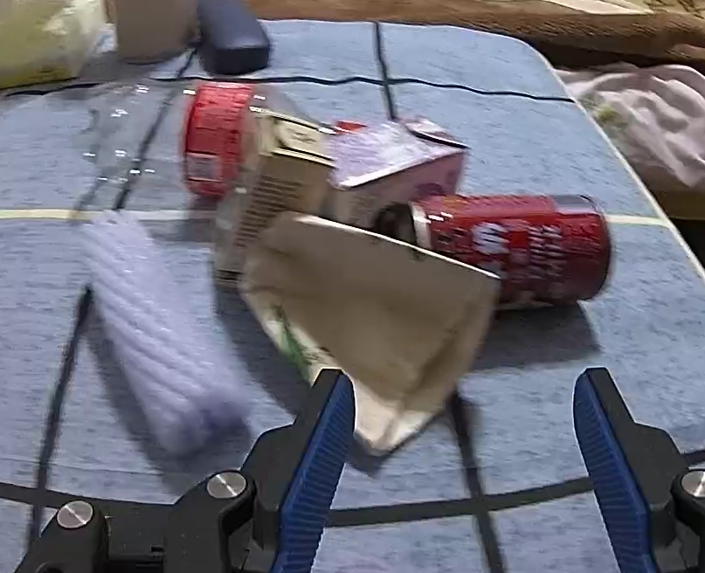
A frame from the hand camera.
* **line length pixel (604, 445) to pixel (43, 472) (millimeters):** 192
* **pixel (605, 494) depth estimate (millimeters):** 83
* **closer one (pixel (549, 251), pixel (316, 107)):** pixel (549, 251)
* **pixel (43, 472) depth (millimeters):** 173
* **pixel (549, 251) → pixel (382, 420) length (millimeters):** 96
